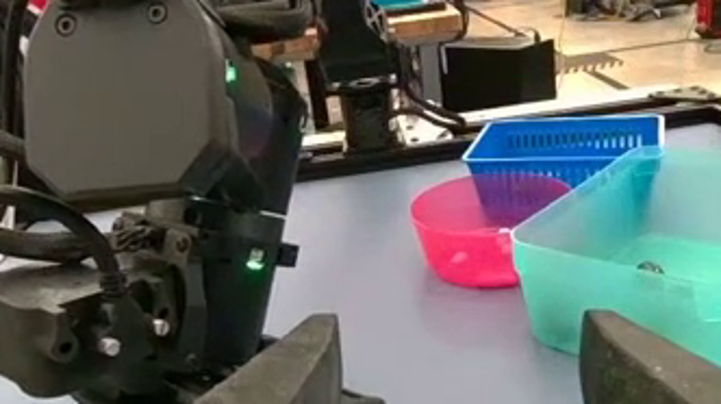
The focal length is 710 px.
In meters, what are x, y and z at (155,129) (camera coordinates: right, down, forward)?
(-0.056, -0.020, 0.199)

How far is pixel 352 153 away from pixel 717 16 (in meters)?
4.91

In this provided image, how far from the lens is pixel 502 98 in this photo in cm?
296.6

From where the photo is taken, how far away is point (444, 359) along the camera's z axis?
15.79 inches

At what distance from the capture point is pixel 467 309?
0.45 m

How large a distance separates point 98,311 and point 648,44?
17.362 feet

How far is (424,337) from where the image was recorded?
1.402 feet

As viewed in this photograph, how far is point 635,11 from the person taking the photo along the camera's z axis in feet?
17.32

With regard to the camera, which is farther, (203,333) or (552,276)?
(552,276)

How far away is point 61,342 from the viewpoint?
0.698 feet

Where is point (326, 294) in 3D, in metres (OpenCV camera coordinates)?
(-0.023, 0.066, 0.503)

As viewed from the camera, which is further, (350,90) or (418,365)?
(350,90)

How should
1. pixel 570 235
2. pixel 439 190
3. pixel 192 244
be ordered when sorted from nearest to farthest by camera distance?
1. pixel 192 244
2. pixel 570 235
3. pixel 439 190

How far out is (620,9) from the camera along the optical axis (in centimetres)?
526.9

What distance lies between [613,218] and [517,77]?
8.273 feet

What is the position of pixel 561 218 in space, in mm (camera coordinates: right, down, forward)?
(123, 10, 429)

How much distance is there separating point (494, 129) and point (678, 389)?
1.826ft

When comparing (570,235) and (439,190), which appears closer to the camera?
(570,235)

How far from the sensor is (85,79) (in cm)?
20.3

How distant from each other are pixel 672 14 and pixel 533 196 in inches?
218.36

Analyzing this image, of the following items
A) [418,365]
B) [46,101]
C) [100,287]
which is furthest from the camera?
[418,365]

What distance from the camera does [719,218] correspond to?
47.4 cm

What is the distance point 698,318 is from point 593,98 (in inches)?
23.34
